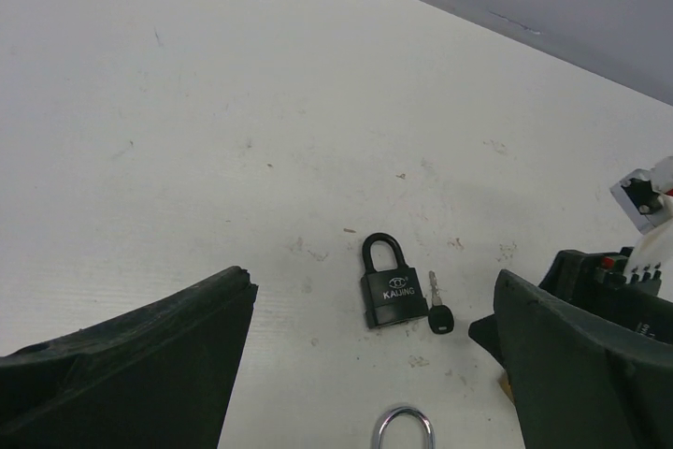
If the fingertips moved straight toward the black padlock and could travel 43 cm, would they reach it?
Yes
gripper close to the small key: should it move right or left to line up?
Right
